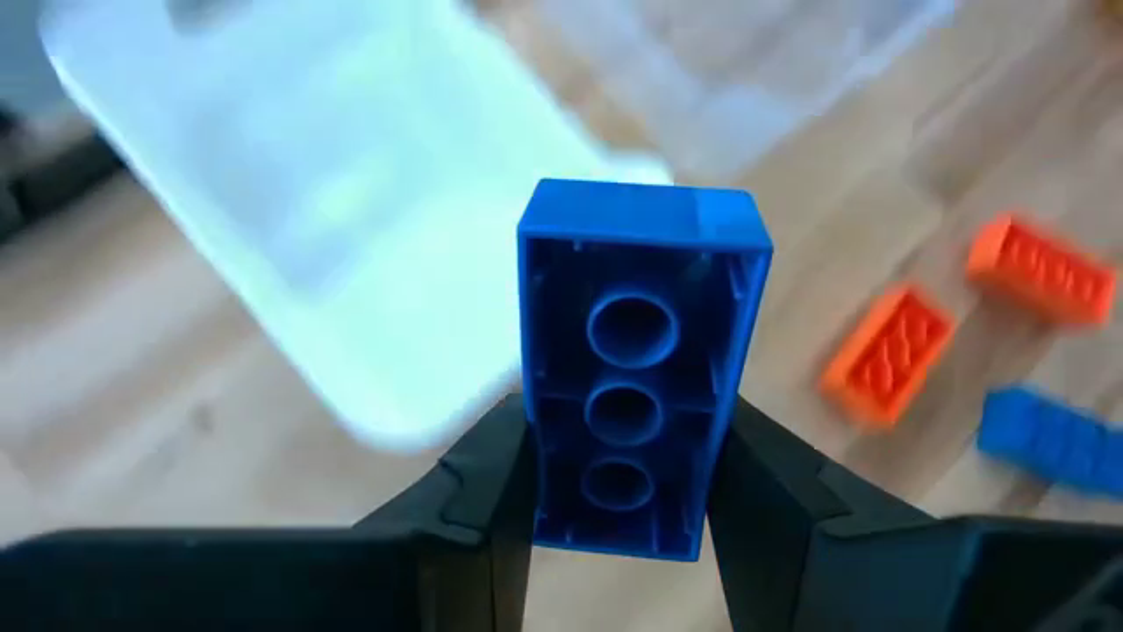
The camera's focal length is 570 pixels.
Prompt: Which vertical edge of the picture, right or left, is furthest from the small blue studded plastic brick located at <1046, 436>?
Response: Left

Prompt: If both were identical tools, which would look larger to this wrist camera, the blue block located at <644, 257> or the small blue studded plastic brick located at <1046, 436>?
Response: The blue block

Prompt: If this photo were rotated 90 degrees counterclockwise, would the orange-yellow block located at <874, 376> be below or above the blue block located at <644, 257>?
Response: Above

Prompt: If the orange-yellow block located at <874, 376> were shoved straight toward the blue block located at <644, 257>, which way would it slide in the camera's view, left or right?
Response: Left

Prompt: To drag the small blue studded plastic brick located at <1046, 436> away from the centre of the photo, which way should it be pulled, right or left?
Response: Right

